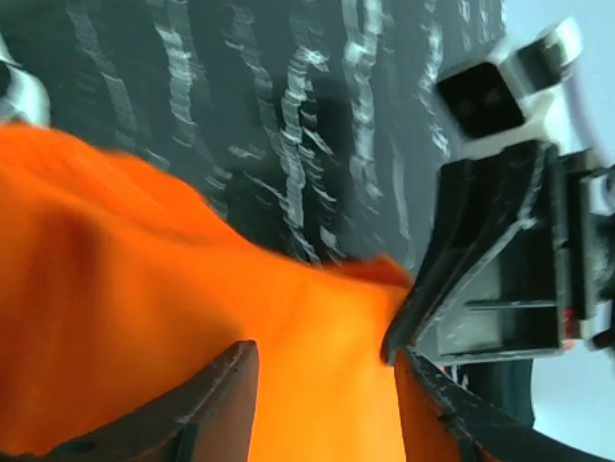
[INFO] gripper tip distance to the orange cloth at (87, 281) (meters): 0.068
